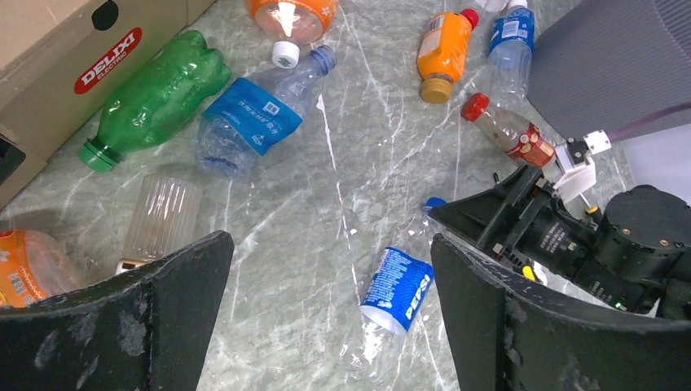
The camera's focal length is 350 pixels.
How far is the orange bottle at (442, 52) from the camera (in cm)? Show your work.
True span ≈ 6.4 cm
Edges: (421, 46), (465, 60)
Span in the image = √((465 - 421)² + (60 - 46)²) = 46 px
Depth = focal length · true span / span in the image = 350 · 6.4 / 46 = 48.7 cm
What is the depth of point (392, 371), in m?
0.41
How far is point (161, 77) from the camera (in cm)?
32.0
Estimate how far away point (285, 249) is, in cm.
38.8
